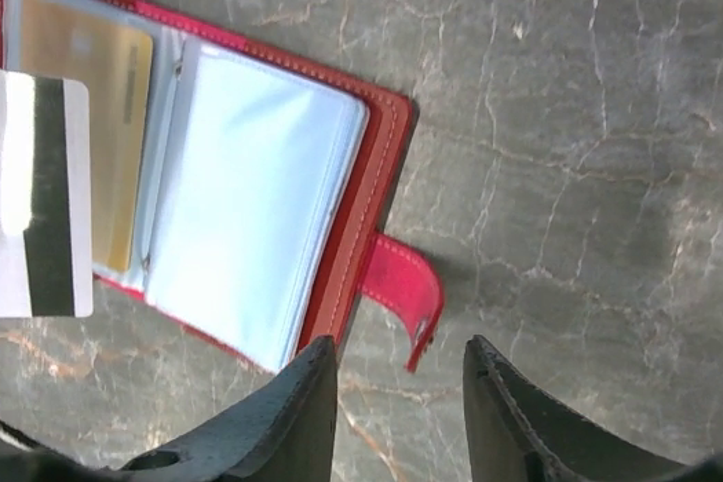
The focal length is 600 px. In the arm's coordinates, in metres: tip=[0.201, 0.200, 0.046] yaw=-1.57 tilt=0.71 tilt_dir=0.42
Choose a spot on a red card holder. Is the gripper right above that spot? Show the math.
Red card holder: at (371, 265)
Going straight down, the gripper lands at: (441, 305)
Error right in the picture ≈ -0.025 m
Error up in the picture ≈ 0.010 m
Picture right, in the arm's axes = (cos(yaw), sin(yaw)) = (cos(-1.57), sin(-1.57)) = (0.001, -1.000)
Picture up, in the arm's axes = (-sin(yaw), cos(yaw)) = (1.000, 0.001)
Move = error right × picture right + error up × picture up = -0.025 × (0.001, -1.000) + 0.010 × (1.000, 0.001) = (0.010, 0.025) m
Goal = tip + move = (0.201, 0.200) + (0.010, 0.025) = (0.211, 0.225) m
Length of the move = √(0.010² + 0.025²) = 0.027 m
Lined up (within 0.02 m)? 0.027 ≥ 0.02, so no
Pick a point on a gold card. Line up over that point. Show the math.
Gold card: at (79, 47)
Going straight down, the gripper lands at: (441, 305)
Error right in the picture ≈ -0.125 m
Error up in the picture ≈ 0.079 m
Picture right, in the arm's axes = (cos(yaw), sin(yaw)) = (cos(-1.57), sin(-1.57)) = (0.001, -1.000)
Picture up, in the arm's axes = (-sin(yaw), cos(yaw)) = (1.000, 0.001)
Move = error right × picture right + error up × picture up = -0.125 × (0.001, -1.000) + 0.079 × (1.000, 0.001) = (0.079, 0.125) m
Goal = tip + move = (0.201, 0.200) + (0.079, 0.125) = (0.280, 0.325) m
Length of the move = √(0.079² + 0.125²) = 0.148 m
Already lined up (within 0.02 m)? 0.148 ≥ 0.02, so no
